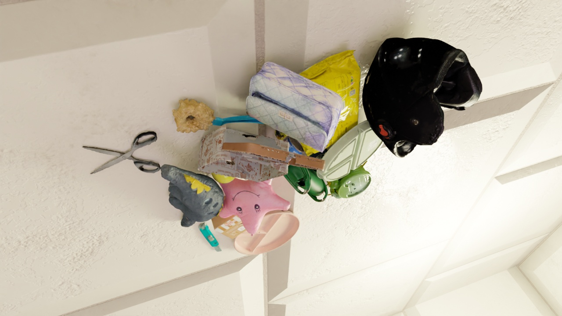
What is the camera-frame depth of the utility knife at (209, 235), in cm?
124.3
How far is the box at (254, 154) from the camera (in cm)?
85.4
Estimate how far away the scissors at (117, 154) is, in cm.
87.4
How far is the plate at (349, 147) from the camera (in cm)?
106.1
